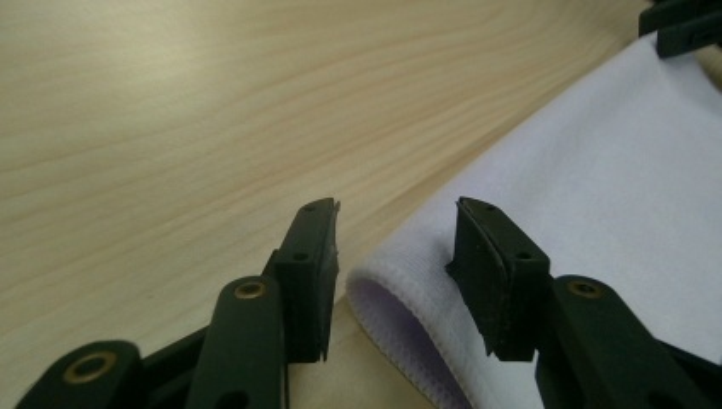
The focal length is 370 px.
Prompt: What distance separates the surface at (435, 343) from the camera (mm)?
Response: Depth: 93 millimeters.

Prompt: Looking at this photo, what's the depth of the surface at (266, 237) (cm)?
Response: The camera is 13.0 centimeters from the surface at (266, 237).

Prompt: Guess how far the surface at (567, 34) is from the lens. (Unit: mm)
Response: That's 311 millimeters.

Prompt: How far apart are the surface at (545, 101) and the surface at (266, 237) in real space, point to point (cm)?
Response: Looks like 20.5 centimeters.

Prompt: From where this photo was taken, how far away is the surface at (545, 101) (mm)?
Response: Depth: 240 millimeters.

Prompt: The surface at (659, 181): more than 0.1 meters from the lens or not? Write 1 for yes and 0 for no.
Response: 1

